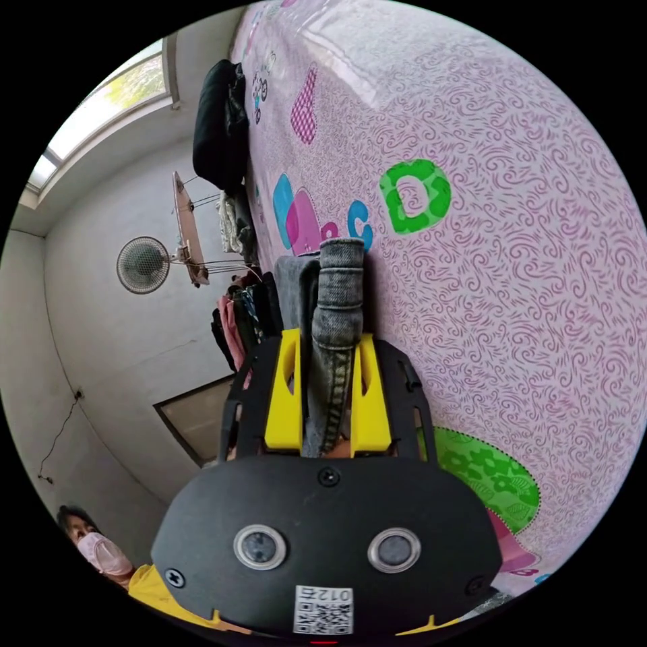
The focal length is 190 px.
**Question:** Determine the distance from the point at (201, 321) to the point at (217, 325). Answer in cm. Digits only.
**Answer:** 57.5

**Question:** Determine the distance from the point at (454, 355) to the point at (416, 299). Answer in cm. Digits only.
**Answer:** 4.1

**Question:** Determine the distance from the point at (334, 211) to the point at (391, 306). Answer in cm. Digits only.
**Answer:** 10.7

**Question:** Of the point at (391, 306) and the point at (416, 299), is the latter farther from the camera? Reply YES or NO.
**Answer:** NO

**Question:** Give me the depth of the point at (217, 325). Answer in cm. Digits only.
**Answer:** 108.3

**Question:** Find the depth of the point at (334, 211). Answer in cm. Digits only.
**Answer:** 16.0

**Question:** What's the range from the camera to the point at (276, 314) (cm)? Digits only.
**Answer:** 63.8

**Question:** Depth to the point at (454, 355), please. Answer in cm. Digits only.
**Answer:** 9.5

